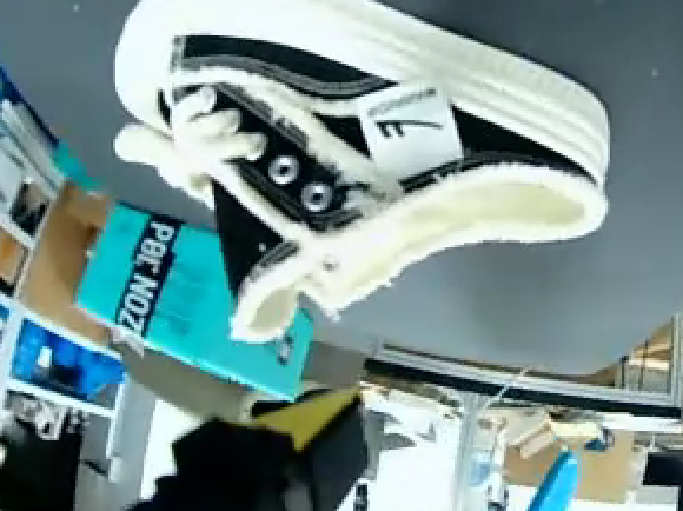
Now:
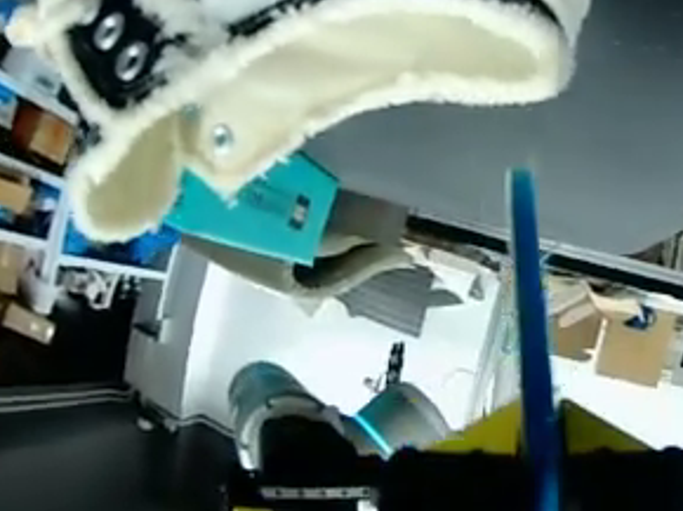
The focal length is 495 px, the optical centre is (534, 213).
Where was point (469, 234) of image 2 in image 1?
[426, 374]
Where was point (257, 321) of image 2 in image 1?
hidden
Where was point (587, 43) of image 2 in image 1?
hidden
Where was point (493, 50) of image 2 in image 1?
[555, 205]
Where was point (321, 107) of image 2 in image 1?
[413, 245]
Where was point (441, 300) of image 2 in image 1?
[394, 443]
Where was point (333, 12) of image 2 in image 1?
[469, 180]
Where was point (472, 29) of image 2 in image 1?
[545, 193]
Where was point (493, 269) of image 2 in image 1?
[451, 408]
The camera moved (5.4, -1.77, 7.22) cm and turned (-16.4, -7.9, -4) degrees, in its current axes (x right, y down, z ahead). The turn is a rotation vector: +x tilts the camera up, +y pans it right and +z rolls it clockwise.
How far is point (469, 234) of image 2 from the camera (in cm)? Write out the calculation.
Match in image 1: (426, 374)
Lens distortion: too large to triangulate
Depth by eye: about 143.5 cm
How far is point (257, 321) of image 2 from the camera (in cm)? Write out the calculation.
Match in image 1: hidden, so can't triangulate
Depth by eye: about 334.5 cm
